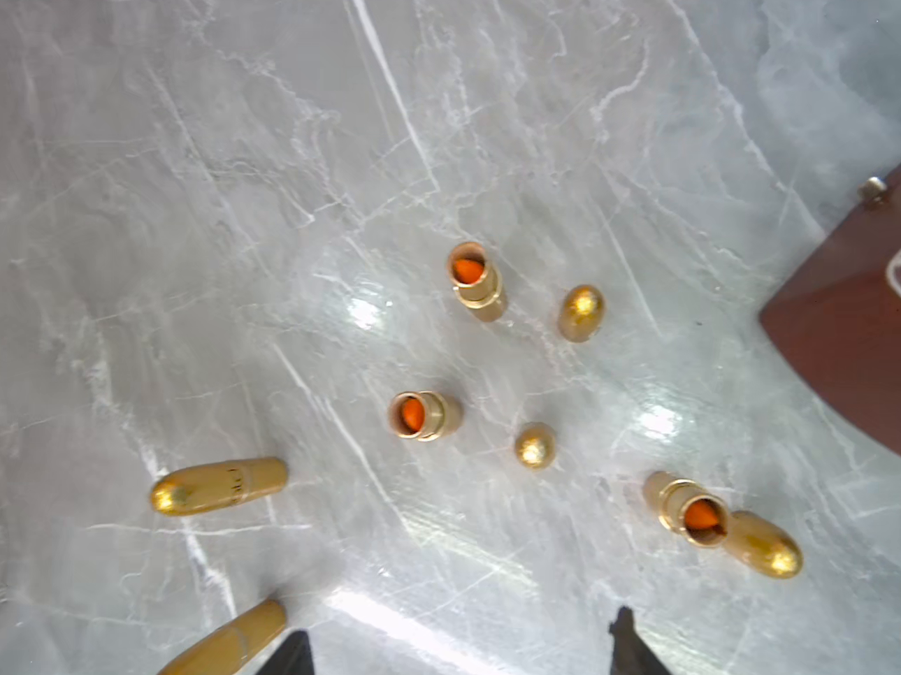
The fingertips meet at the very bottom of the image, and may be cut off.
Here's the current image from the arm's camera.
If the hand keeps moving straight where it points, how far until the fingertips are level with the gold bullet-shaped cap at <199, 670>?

about 57 millimeters

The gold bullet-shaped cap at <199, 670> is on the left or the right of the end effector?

left

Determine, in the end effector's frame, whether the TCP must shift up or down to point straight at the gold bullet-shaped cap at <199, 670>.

down

